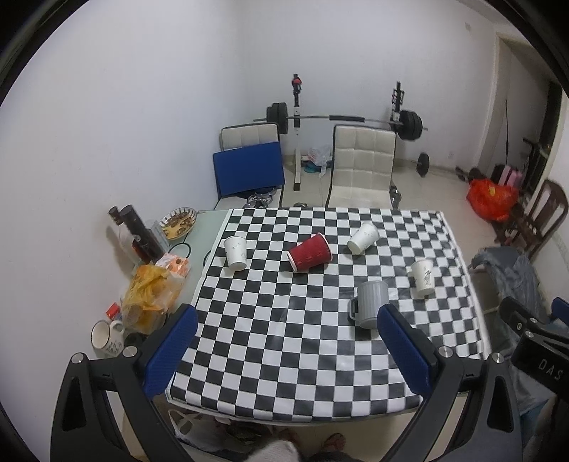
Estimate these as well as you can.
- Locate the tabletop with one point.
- (312, 391)
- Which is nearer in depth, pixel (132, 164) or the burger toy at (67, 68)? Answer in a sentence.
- I don't see a burger toy.
